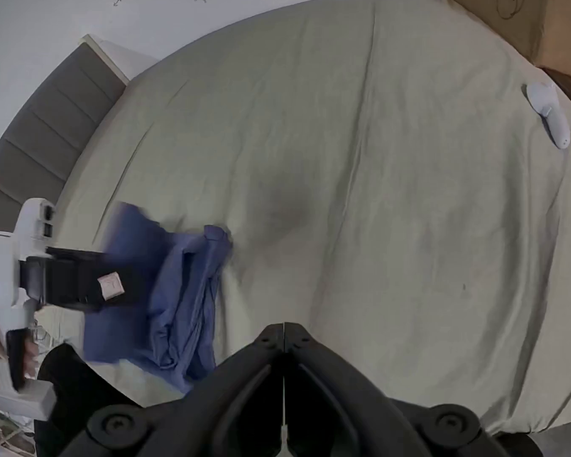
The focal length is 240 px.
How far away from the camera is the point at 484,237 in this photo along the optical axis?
0.187 metres

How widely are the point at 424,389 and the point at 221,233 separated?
267mm

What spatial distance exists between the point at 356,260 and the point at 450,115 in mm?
242

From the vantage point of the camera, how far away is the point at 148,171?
0.411 meters

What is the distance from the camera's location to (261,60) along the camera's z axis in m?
0.457

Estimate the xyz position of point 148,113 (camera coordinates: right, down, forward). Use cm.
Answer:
(-38.2, -32.4, 55.2)

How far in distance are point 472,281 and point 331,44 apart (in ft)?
1.637

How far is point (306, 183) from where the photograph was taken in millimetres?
278

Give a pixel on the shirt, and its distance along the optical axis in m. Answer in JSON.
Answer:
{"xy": [182, 298], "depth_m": 0.247}

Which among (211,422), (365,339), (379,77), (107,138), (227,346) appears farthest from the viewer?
(107,138)

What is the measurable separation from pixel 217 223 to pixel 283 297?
13.0cm

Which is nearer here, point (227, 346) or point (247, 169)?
point (227, 346)

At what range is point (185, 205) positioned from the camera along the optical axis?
0.331 meters

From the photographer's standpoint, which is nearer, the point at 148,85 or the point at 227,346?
the point at 227,346

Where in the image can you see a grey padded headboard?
[52, 140]

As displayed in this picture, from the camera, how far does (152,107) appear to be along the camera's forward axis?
56.1 centimetres

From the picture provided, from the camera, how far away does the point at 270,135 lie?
0.333 m

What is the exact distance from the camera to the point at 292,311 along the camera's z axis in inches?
8.81

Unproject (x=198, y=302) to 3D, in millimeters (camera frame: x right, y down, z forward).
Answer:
(-93, 80, 241)
